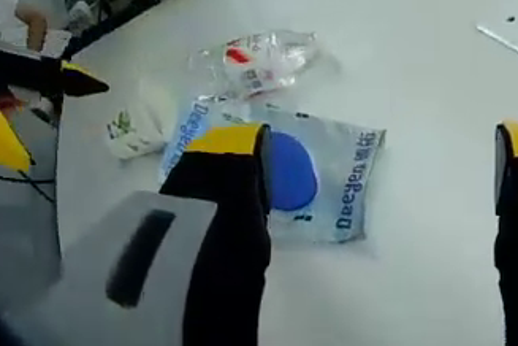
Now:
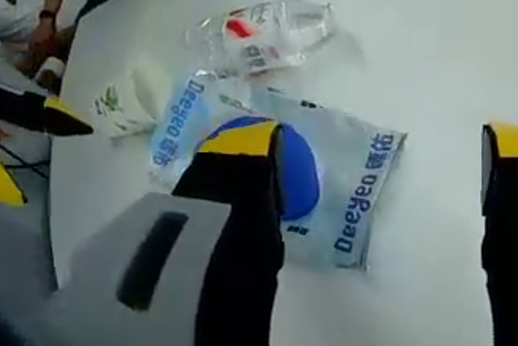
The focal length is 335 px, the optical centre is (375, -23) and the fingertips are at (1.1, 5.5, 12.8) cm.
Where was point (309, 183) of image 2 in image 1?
[307, 179]
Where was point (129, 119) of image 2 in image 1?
[141, 140]
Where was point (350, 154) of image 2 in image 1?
[341, 152]
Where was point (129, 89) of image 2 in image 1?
[141, 111]
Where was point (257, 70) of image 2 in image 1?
[254, 91]
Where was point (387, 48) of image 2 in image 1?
[364, 67]
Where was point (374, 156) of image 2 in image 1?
[361, 151]
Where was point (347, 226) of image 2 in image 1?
[345, 206]
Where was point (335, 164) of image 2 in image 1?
[328, 161]
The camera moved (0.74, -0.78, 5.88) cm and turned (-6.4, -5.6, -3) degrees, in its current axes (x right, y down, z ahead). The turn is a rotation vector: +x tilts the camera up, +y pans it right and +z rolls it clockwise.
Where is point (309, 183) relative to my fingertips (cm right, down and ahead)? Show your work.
Same point in image 1: (307, 179)
Lens distortion: large, but it mostly cancels out here
With the camera's turn undone = (307, 179) rotated by (6.4, 5.6, 3) degrees = (335, 126)
Parallax in y = 126 − 183 = -57 px
Pixels from centre = 126 − (-23) = 149 px
Depth = (focal length × move down − pixels from centre × move ahead) / parallax = (335 × (-0.78) − 149 × 5.88) / (-57) = (-261.3 − 876.12) / (-57) = -1137.42 / (-57) = 20.0 cm
Right of the camera ≈ -4.6 cm
Down from the camera ≈ 14.5 cm
From the fingertips = (right, down, depth) − fingertips = (-4.6, 14.5, 20.0) − (1.1, 5.5, 12.8) = (-5.7, 9.0, 7.2) cm
Between the fingers? no
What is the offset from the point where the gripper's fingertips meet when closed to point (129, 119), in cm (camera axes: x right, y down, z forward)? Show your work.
Same point in image 1: (141, 140)
Lens distortion: large, but it mostly cancels out here
With the camera's turn undone = (141, 140) rotated by (6.4, 5.6, 3) degrees = (189, 78)
Parallax in x = 189 − 129 = 60 px
Pixels from centre = 189 − 375 = -186 px
Depth = (focal length × move right − pixels from centre × move ahead) / parallax = (335 × 0.74 − (-186) × 5.88) / 60 = (247.9 − (-1093.68)) / 60 = 1341.58 / 60 = 22.4 cm
Right of the camera ≈ -22.6 cm
Down from the camera ≈ 13.1 cm
From the fingertips = (right, down, depth) − fingertips = (-22.6, 13.1, 22.4) − (1.1, 5.5, 12.8) = (-23.7, 7.6, 9.6) cm
Between the fingers? no
